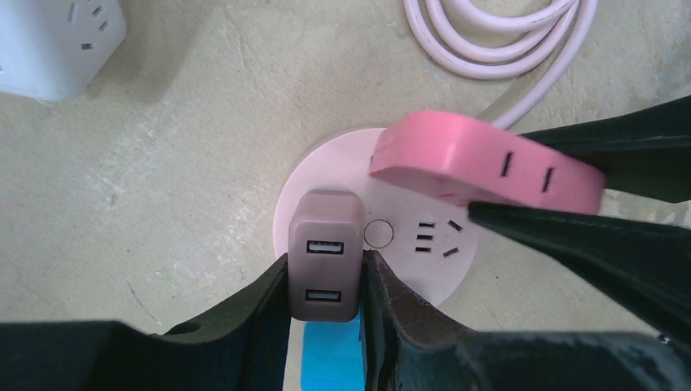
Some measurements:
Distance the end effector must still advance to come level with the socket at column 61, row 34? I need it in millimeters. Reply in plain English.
The gripper's remaining advance to be level with the socket at column 61, row 34 is 43 millimeters.
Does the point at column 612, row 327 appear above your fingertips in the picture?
No.
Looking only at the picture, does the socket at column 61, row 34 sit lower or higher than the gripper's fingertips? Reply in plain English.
In the picture, the socket at column 61, row 34 appears higher than the gripper's fingertips.
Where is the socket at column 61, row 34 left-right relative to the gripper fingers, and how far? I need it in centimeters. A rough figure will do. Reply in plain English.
The left/right displacement of the socket at column 61, row 34 relative to the tool tip is 9 centimeters left.
